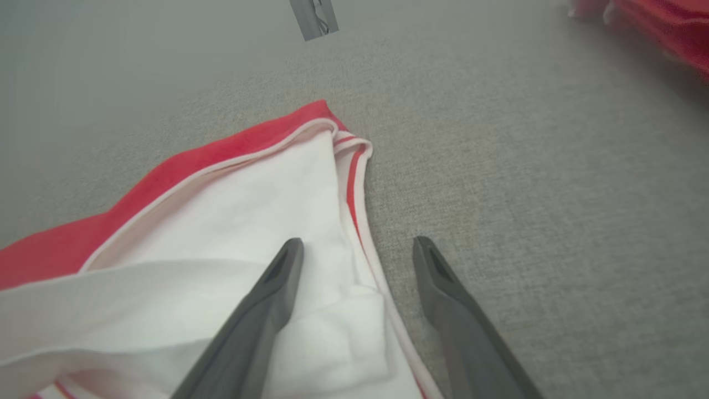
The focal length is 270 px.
Prompt: Is the white panel at x=265, y=221 in front of pixel x=419, y=318, as seen from the camera?
(A) No
(B) Yes
Response: A

Prompt: Where along the depth axis is pixel x=159, y=241, counting from the camera?
(A) 11.9 cm
(B) 7.0 cm
Response: A

Prompt: What's the range from the camera to pixel x=199, y=221?
(A) 22.6 cm
(B) 12.0 cm
Response: B

Prompt: Compare the depth of pixel x=456, y=249 and pixel x=356, y=342. Which is farther?
(A) pixel x=456, y=249
(B) pixel x=356, y=342
Response: A

Prompt: Tell me the distance from the camera to pixel x=115, y=182.
(A) 9.2 cm
(B) 19.1 cm
Response: B

Prompt: Under 20 cm from the camera, pixel x=298, y=195?
(A) No
(B) Yes
Response: B

Prompt: What's the 3D distance the white panel at x=265, y=221 to pixel x=199, y=221?
(A) 7.0 cm
(B) 1.4 cm
(C) 3.2 cm
Response: C

